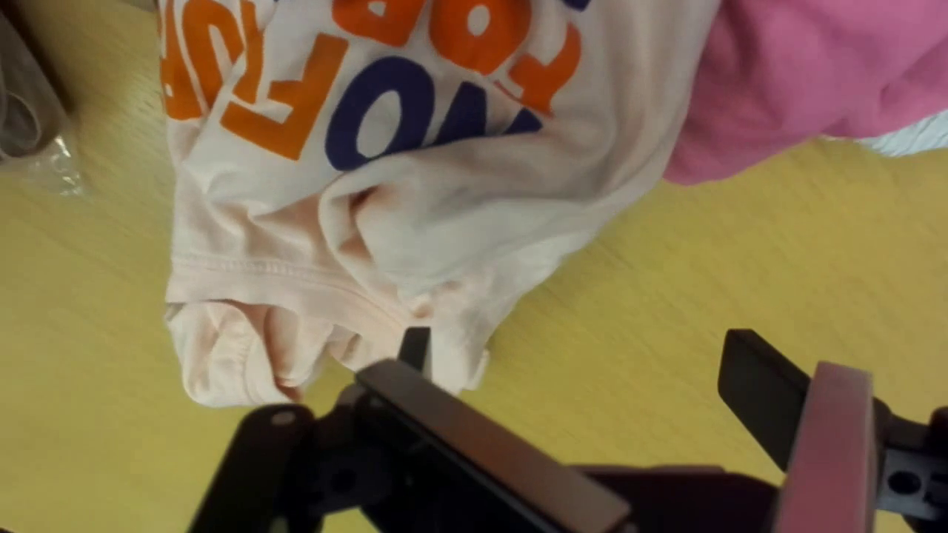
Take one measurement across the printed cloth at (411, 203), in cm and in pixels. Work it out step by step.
Actual size ~ 16.2 cm
Edge pixels: (174, 203), (631, 203)
Size in pixels = 631 - 174 = 457 px
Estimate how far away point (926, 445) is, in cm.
11.1
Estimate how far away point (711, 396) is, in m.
0.303
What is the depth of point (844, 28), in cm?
13.7
